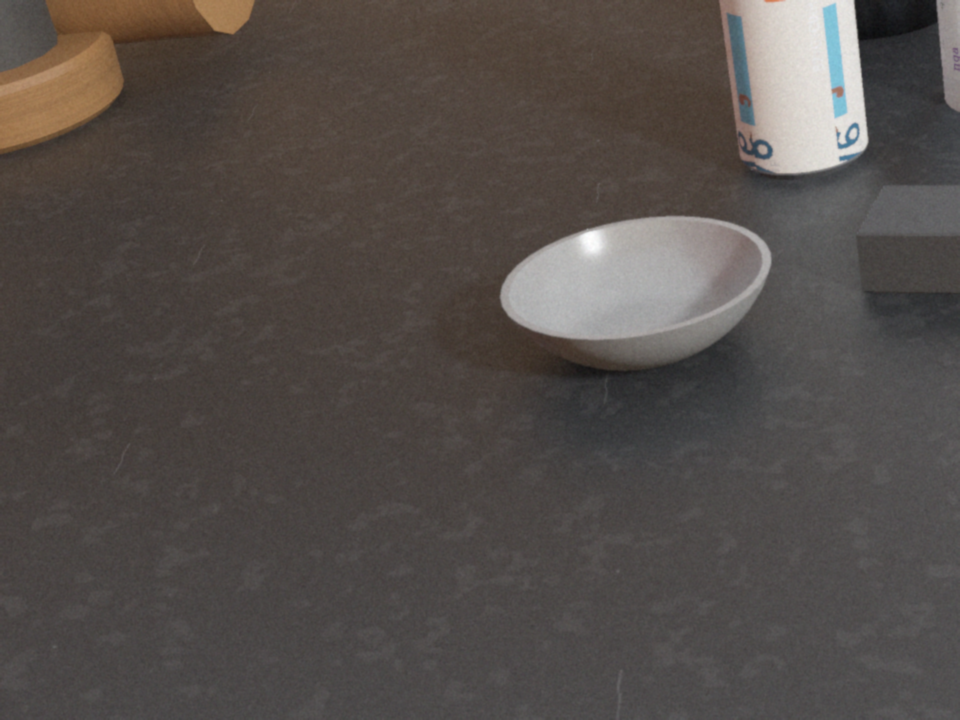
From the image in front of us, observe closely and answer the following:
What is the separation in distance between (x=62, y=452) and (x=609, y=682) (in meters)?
0.267

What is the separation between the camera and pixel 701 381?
27.57 inches

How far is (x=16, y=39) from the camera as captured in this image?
1.059 meters

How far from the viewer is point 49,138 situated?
1058 millimetres

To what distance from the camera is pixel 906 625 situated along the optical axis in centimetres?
55.7

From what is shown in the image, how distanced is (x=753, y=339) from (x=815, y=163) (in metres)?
0.136

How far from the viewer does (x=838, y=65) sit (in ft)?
2.673

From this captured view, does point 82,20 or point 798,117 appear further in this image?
point 82,20

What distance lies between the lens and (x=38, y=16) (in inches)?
42.12

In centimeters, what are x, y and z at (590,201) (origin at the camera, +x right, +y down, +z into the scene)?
(4.7, -6.7, 85.7)

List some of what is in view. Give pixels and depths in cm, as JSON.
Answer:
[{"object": "bowl", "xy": [637, 290], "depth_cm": 75.9}]

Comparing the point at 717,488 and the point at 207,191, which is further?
the point at 207,191

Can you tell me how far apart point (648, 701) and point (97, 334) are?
0.360 meters

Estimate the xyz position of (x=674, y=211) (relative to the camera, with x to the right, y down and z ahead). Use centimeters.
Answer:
(8.0, -6.1, 83.2)

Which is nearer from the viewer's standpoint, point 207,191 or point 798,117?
point 798,117

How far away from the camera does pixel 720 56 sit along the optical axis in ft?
3.232

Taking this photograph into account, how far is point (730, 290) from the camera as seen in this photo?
73.6 cm

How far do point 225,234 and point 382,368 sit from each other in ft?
0.571
